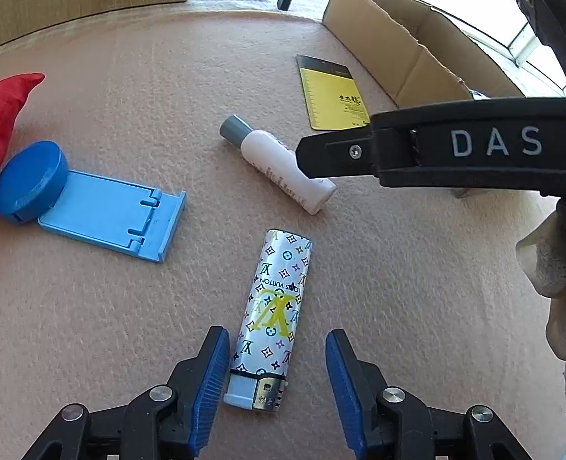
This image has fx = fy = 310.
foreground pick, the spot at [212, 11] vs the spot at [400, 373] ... The spot at [400, 373]
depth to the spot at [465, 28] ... 607 mm
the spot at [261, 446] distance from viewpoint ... 113 mm
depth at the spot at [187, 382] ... 78 mm
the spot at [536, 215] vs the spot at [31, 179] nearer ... The spot at [31, 179]
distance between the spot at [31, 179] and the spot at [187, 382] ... 150 mm
